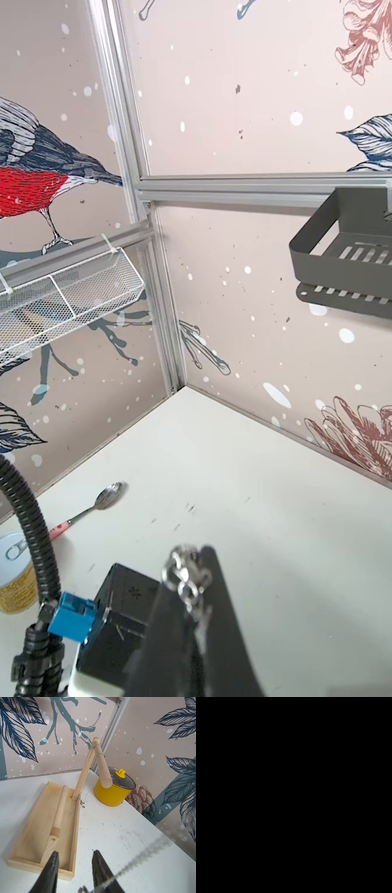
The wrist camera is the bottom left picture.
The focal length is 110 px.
(1) What distance is the crossbar at (102, 765) from the camera at?
A. 11.4 cm
B. 21.2 cm
Solution: B
(2) How far is pixel (3, 795) from me, looking through this camera?
A. 59.6 cm
B. 32.7 cm
Solution: B
(3) Judging from the image, how far is the jewelry display stand at (38, 815) from the crossbar at (102, 765)?
A. 27.0 cm
B. 12.5 cm
C. 58.3 cm
Solution: A
(4) From the camera, how far is the jewelry display stand at (38, 815)?
A. 20.1 cm
B. 33.9 cm
Solution: B
(5) Compare the depth of pixel (96, 872) and pixel (184, 873); which is closer to the camera?
A. pixel (96, 872)
B. pixel (184, 873)
Solution: A
(6) Which is closer to where the photo was taken from, pixel (111, 811) or pixel (74, 862)?
A. pixel (74, 862)
B. pixel (111, 811)
Solution: A
(7) Of pixel (75, 727) and pixel (14, 782), which is a longer way from the camera?
A. pixel (14, 782)
B. pixel (75, 727)
Solution: B
